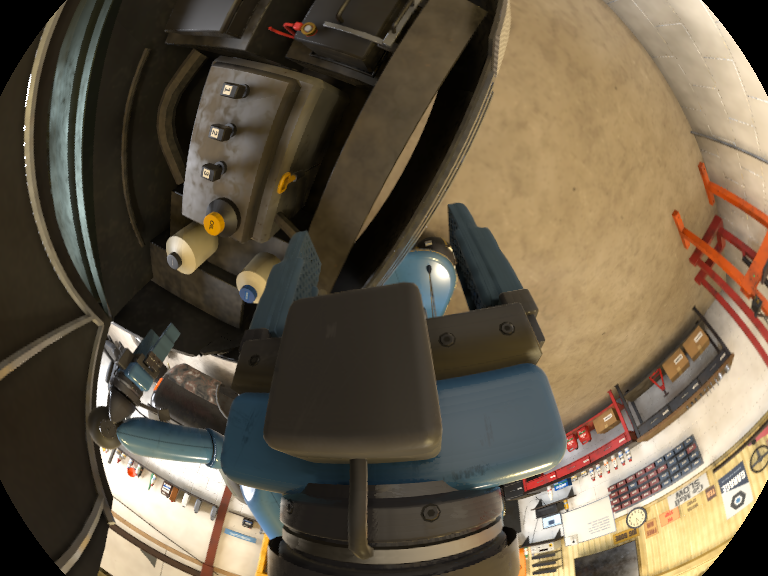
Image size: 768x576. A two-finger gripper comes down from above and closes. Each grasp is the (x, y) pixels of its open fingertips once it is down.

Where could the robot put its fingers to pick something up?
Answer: [[220, 145], [229, 117]]

